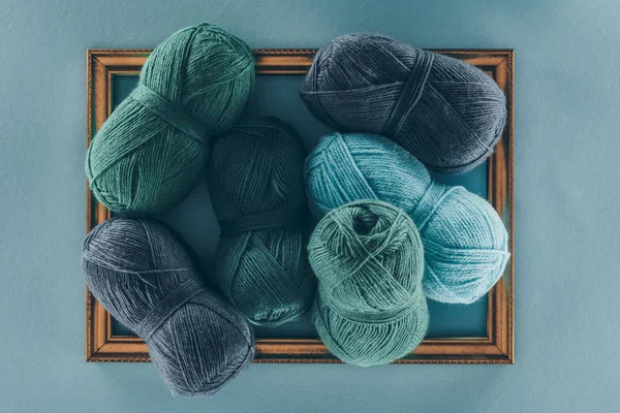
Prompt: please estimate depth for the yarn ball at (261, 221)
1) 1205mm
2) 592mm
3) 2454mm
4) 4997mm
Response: 2

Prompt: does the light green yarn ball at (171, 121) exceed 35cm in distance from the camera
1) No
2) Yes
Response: 2

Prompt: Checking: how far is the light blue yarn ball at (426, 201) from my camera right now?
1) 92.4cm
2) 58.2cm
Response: 2

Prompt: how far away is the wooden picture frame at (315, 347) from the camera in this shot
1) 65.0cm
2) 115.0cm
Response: 1

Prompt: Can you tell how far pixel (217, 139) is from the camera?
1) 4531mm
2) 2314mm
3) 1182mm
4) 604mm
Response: 4

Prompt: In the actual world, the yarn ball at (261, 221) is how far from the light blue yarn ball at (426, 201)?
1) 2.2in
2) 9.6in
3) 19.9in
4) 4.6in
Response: 4

